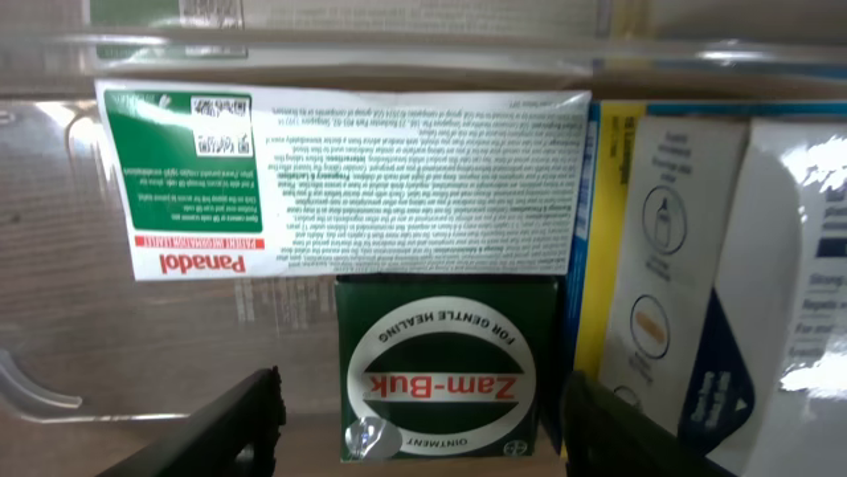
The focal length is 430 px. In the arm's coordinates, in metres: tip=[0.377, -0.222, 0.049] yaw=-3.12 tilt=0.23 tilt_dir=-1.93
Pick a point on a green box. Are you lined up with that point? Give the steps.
Green box: at (445, 337)
Spot straight below the gripper: (411, 332)
Error right in the image ≈ 0.009 m
Error up in the image ≈ -0.001 m
Image right, in the arm's axes = (cos(yaw), sin(yaw)) = (cos(-3.12), sin(-3.12)) = (-1.000, -0.022)
Image up, in the arm's axes = (-sin(yaw), cos(yaw)) = (0.022, -1.000)
Move = error right · image right + error up · image up = 0.009 · (-1.000, -0.022) + (-0.001) · (0.022, -1.000) = (-0.009, 0.001) m
Target = tip + move = (0.377, -0.222) + (-0.009, 0.001) = (0.368, -0.221) m
Length of the move = √((-0.009)² + 0.001²) = 0.009 m
Lined up (within 0.02 m)? 0.009 < 0.02, so yes
